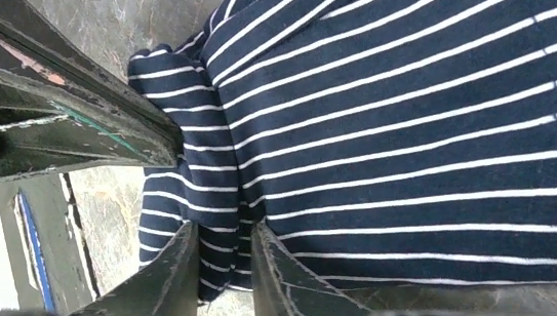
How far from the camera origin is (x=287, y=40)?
0.429 feet

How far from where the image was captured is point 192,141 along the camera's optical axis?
0.141 metres

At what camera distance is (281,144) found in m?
0.134

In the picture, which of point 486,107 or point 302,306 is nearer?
point 302,306

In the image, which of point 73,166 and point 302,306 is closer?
point 302,306

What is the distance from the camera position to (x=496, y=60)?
0.337 ft

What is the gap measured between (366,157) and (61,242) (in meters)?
0.222

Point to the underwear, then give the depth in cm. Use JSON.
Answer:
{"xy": [434, 89], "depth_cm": 11.1}

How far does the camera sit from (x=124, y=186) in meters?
0.215

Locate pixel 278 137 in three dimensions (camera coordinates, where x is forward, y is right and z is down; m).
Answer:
(0.134, 0.000, -0.006)

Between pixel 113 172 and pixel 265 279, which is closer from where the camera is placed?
pixel 265 279

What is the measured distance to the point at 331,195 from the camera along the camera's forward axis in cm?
12.6

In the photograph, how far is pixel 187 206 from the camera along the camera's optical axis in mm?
142

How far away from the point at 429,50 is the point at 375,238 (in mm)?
48

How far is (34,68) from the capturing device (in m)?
0.121

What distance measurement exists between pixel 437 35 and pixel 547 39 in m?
0.022

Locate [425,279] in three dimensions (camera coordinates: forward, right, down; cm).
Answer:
(11.2, 3.6, 3.0)

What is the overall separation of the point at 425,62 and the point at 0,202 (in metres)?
0.341
